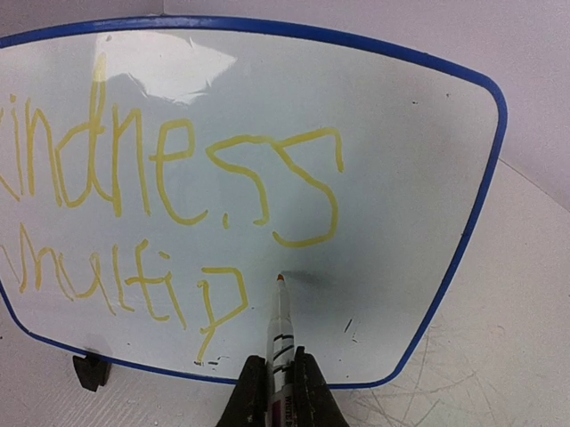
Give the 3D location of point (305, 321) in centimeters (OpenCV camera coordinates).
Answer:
(1.5, 5.8, 15.9)

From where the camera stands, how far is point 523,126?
1.269 ft

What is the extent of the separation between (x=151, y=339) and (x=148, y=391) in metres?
0.066

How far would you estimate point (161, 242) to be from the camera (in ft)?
0.454

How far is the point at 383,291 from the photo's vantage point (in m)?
0.151

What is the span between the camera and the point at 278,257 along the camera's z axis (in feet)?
0.465

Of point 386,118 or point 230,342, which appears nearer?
point 386,118

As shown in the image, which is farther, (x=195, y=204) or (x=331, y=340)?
(x=331, y=340)

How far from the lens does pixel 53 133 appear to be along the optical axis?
11.3 cm

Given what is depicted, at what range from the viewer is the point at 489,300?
10.60 inches

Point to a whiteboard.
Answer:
[401,178]

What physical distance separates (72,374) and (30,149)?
0.600ft

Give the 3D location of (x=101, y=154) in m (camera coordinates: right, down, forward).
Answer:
(-0.078, -0.027, 0.118)

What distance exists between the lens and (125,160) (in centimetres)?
12.0

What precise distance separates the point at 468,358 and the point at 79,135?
0.341m

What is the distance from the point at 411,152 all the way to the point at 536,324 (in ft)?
1.056

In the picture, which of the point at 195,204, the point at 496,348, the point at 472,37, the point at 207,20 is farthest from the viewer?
the point at 472,37

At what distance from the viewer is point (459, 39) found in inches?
14.44

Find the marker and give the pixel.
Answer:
(280, 325)
